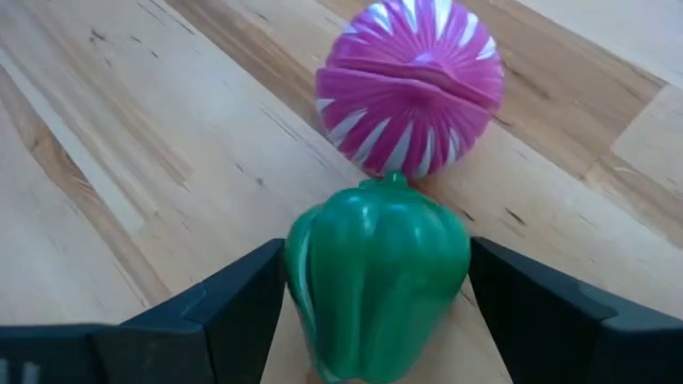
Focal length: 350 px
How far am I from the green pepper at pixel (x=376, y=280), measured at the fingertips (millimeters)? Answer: 29
